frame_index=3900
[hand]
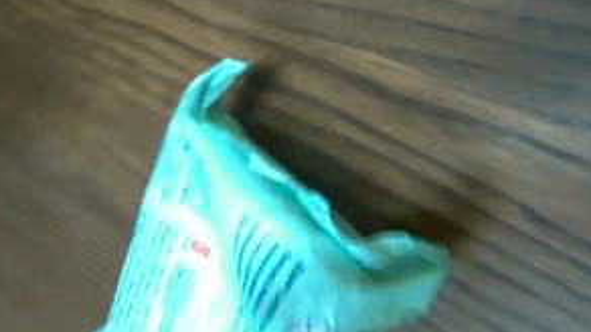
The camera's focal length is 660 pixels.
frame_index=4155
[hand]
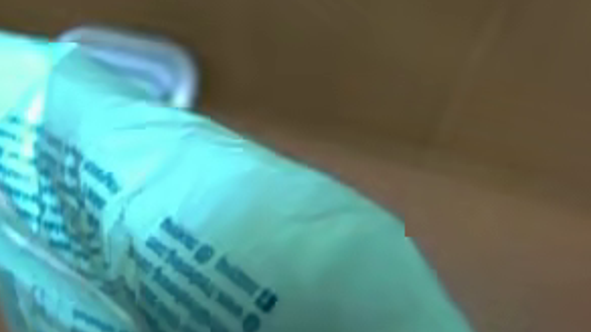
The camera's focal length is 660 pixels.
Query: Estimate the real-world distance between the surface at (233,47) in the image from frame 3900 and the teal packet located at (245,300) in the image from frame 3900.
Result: about 72 mm
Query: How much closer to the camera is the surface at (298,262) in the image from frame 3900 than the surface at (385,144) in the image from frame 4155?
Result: 312 mm
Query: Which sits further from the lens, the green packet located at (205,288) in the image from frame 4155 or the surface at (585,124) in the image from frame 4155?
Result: the surface at (585,124) in the image from frame 4155
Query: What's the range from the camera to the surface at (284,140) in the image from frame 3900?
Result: about 175 mm
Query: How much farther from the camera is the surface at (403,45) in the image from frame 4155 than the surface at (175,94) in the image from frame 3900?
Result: 211 mm
